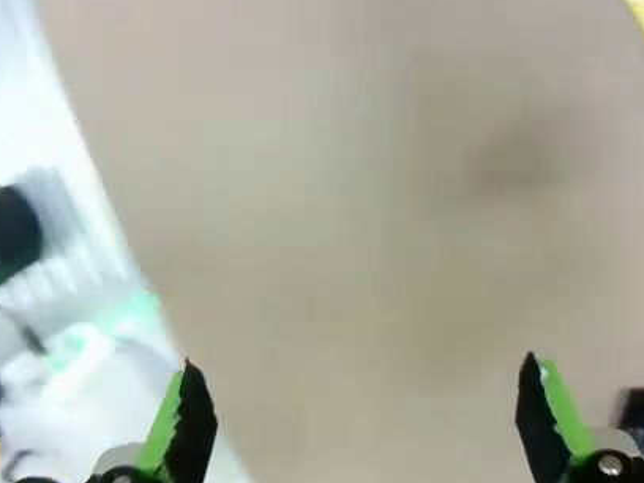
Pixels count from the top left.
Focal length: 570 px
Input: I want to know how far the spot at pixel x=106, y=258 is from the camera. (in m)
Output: 0.476 m.
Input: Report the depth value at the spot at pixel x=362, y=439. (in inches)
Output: 12.3 in.
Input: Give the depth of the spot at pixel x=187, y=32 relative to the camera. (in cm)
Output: 24.2 cm.
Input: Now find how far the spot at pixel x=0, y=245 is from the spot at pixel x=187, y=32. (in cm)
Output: 30.0 cm.
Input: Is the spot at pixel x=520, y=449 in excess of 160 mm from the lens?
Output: Yes.
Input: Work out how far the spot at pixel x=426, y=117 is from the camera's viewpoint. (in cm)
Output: 23.7 cm.
